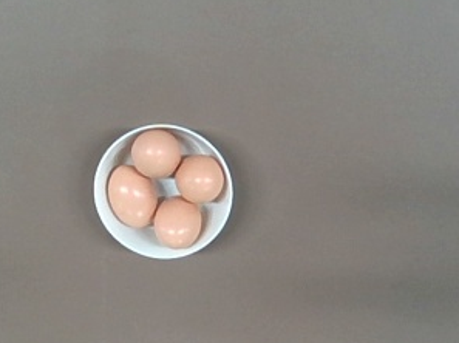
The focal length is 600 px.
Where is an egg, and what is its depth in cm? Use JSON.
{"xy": [133, 200], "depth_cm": 51.7}
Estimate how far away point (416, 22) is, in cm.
50.0
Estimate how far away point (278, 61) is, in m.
0.516
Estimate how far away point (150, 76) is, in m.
0.525
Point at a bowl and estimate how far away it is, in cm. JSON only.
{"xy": [141, 240], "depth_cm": 53.4}
